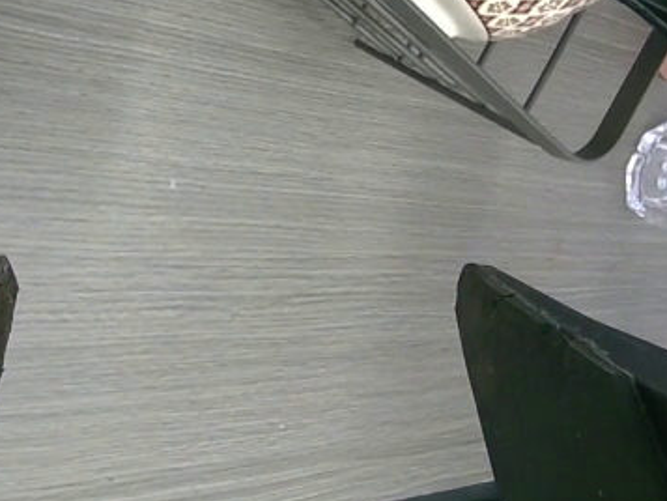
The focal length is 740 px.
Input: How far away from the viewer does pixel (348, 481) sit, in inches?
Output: 16.4 inches
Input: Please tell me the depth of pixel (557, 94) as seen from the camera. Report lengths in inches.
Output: 16.7 inches
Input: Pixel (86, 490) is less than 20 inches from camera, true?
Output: Yep
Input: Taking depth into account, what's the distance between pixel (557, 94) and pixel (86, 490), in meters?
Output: 0.321 meters
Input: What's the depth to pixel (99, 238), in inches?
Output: 11.1 inches
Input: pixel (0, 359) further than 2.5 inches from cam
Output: Yep
